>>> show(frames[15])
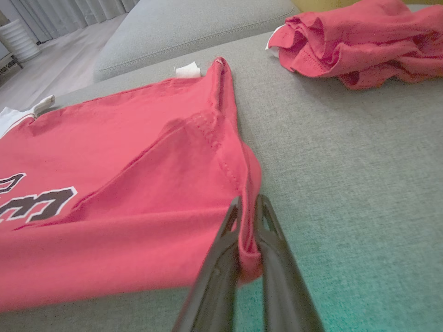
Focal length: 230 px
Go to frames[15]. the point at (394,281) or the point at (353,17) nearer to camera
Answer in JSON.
{"answer": "point at (394,281)"}
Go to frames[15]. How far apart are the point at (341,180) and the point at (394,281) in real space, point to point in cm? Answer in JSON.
{"answer_cm": 6.1}
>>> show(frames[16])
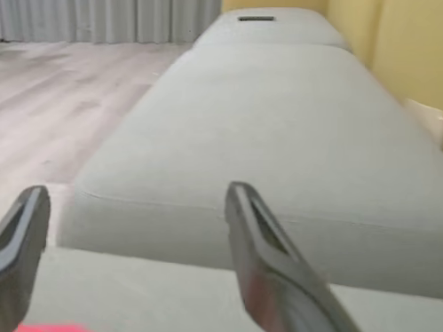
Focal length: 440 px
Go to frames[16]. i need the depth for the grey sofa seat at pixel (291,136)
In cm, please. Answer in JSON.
{"answer_cm": 70.1}
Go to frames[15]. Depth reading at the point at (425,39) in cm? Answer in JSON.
{"answer_cm": 15.1}
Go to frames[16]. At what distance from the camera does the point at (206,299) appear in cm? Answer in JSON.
{"answer_cm": 34.6}
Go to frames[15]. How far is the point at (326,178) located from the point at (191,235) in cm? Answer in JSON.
{"answer_cm": 8.9}
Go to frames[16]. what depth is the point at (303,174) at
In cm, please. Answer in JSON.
{"answer_cm": 60.5}
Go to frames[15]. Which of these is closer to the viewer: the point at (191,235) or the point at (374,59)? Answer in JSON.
{"answer": "point at (191,235)"}
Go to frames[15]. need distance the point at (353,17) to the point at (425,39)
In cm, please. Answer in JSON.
{"answer_cm": 5.4}
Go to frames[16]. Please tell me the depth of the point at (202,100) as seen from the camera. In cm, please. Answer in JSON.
{"answer_cm": 84.8}
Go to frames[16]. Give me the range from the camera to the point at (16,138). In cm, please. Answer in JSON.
{"answer_cm": 162.0}
